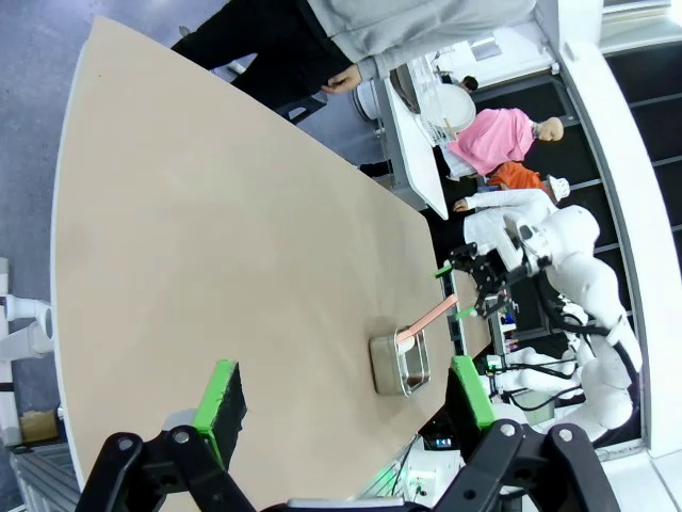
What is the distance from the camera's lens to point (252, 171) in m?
0.487

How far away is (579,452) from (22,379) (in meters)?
1.124

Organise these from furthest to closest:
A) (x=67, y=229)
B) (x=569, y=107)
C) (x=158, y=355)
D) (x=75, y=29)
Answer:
(x=569, y=107), (x=75, y=29), (x=158, y=355), (x=67, y=229)

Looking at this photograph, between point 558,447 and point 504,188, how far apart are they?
130.38 inches

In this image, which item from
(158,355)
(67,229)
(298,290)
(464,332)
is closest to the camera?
(67,229)

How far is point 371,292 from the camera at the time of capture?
743 millimetres

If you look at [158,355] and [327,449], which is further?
[327,449]

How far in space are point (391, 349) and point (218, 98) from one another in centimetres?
47.4

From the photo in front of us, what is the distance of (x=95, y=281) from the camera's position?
0.265m

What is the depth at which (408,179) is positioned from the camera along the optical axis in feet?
4.428

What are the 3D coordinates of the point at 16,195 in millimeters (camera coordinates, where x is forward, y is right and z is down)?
(773, -875, -179)

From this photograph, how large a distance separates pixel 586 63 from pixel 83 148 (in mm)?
5160

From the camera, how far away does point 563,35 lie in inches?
134.67

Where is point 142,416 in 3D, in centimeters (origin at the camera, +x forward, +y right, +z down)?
(27.2, -16.2, 12.7)

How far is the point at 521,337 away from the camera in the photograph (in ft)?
14.668

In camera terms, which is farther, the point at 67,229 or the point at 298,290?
the point at 298,290

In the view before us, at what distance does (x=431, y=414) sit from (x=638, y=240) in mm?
3867

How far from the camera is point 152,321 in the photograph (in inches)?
12.14

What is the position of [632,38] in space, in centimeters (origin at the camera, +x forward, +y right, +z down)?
(321.8, 365.0, -278.0)

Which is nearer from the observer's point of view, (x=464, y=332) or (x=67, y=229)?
(x=67, y=229)

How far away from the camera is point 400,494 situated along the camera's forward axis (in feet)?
3.184

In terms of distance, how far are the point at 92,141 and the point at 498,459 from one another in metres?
0.360

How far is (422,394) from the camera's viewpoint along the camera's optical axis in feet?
2.866
